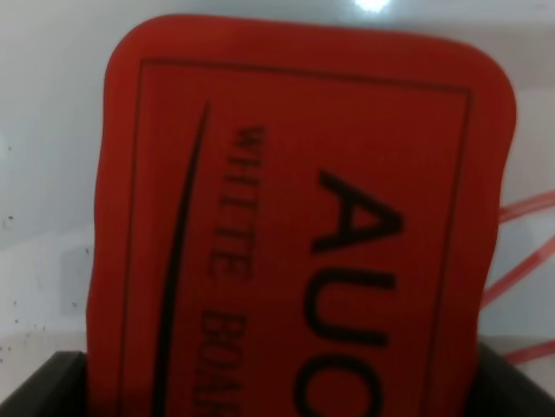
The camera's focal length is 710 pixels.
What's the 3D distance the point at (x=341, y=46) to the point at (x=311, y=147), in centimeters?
1.3
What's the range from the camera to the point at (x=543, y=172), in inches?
4.4
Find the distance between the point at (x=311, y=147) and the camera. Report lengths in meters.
0.092
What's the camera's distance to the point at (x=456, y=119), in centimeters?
9.2
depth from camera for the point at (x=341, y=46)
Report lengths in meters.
0.092
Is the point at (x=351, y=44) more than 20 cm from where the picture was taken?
no
